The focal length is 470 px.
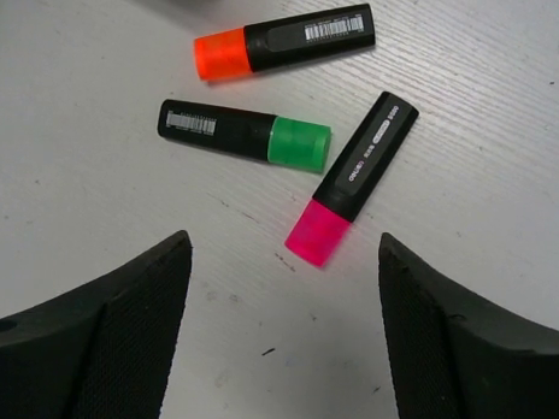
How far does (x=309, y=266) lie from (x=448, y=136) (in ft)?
0.36

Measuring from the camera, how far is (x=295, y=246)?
10.74 inches

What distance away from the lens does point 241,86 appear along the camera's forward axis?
0.939 ft

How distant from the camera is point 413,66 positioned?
261 mm

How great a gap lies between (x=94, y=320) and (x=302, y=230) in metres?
0.19

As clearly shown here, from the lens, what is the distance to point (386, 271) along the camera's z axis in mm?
137

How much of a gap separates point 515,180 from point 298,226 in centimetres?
12.3

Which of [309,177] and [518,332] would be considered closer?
[518,332]

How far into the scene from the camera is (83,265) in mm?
321

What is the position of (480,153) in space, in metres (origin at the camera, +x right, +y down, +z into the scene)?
(0.112, -0.031, 0.256)

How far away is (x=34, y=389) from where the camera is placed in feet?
0.22

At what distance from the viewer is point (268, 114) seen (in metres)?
0.27

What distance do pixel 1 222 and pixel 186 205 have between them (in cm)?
13.8

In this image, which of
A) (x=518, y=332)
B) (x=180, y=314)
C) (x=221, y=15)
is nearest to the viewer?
(x=518, y=332)

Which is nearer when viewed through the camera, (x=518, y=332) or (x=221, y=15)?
(x=518, y=332)

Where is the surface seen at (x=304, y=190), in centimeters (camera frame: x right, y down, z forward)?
(1.5, -1.1, 28.1)

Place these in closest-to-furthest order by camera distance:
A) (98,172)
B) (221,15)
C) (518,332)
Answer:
(518,332)
(221,15)
(98,172)

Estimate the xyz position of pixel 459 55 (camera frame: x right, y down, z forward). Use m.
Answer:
(0.101, -0.086, 0.254)

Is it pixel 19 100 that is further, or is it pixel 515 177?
pixel 19 100

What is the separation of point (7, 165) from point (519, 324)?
343 millimetres

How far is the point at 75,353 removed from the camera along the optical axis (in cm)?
7.8

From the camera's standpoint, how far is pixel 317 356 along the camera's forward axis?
0.29m

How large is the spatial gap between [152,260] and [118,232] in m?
0.21
